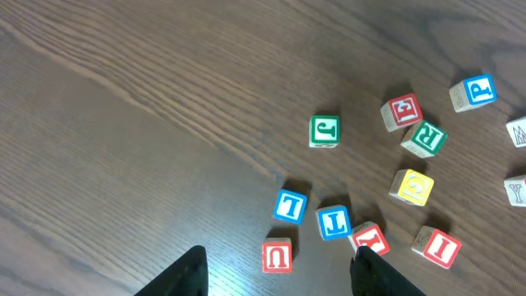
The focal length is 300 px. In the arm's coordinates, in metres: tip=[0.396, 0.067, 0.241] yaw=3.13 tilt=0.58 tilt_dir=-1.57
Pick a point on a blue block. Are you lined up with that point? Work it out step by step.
Blue block: at (292, 202)
Going straight down, the gripper lands at: (278, 216)
Gap right in the image ≈ 0.015 m
Gap up in the image ≈ 0.015 m
Image right, in the arm's axes = (cos(yaw), sin(yaw)) = (cos(3.13), sin(3.13)) = (-1.000, 0.012)
Image up, in the arm's axes = (-sin(yaw), cos(yaw)) = (-0.012, -1.000)
Move = gap right × image right + gap up × image up = 0.015 × (-1.000, 0.012) + 0.015 × (-0.012, -1.000) = (-0.015, -0.015) m
New position = tip + move = (0.396, 0.067) + (-0.015, -0.015) = (0.381, 0.052) m
Distance to move = √((-0.015)² + (-0.015)²) = 0.021 m
Lined up (within 0.02 m)? 0.021 ≥ 0.02, so no
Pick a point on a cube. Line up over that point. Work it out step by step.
Cube: at (411, 186)
Going straight down, the gripper lands at: (278, 216)
Gap right in the image ≈ 0.138 m
Gap up in the image ≈ 0.032 m
Image right, in the arm's axes = (cos(yaw), sin(yaw)) = (cos(3.13), sin(3.13)) = (-1.000, 0.012)
Image up, in the arm's axes = (-sin(yaw), cos(yaw)) = (-0.012, -1.000)
Move = gap right × image right + gap up × image up = 0.138 × (-1.000, 0.012) + 0.032 × (-0.012, -1.000) = (-0.138, -0.030) m
New position = tip + move = (0.396, 0.067) + (-0.138, -0.030) = (0.258, 0.037) m
Distance to move = √((-0.138)² + (-0.030)²) = 0.141 m
Lined up before moving (within 0.02 m)? 0.141 ≥ 0.02, so no
